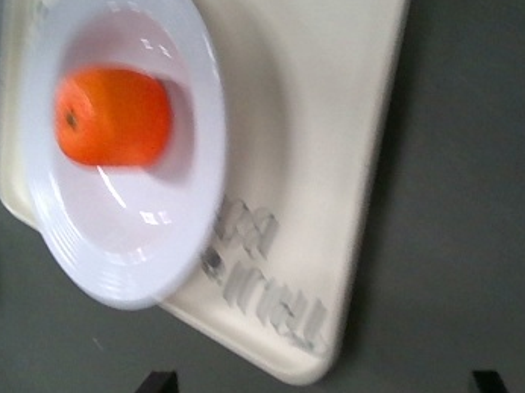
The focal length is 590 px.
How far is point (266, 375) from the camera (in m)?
0.36
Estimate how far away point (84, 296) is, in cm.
47.2
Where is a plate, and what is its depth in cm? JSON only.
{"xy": [187, 235], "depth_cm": 35.9}
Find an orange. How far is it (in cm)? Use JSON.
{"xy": [111, 114], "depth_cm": 35.0}
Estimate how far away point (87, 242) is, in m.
0.43
